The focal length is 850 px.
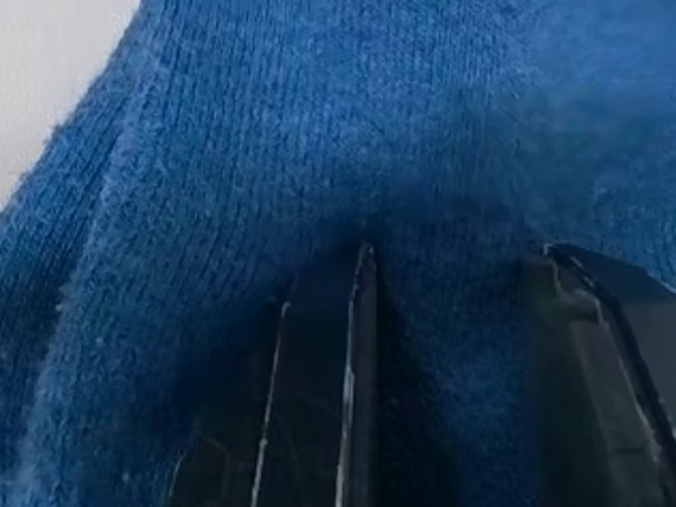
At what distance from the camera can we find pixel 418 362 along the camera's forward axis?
0.092m

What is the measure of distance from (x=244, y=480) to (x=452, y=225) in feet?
0.140

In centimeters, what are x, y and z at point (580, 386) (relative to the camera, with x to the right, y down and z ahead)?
(2.0, 1.1, 7.0)

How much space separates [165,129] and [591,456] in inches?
2.10

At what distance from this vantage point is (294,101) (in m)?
0.093

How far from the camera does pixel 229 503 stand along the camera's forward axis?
6.1 cm

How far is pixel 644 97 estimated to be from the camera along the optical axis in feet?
0.341

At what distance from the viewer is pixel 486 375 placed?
9.3 cm

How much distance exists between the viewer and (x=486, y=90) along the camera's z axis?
98 millimetres

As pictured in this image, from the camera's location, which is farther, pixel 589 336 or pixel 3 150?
pixel 3 150

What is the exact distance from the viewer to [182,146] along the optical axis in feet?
0.294

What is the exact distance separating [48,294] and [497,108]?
5.3cm

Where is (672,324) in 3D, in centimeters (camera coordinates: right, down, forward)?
(2.9, 0.6, 7.2)

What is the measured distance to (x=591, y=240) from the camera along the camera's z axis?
0.098 meters

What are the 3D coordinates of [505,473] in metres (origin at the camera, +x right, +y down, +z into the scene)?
(0.018, 0.023, 0.090)

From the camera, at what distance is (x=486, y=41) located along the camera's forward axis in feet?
0.323

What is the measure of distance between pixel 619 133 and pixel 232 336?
0.053 meters
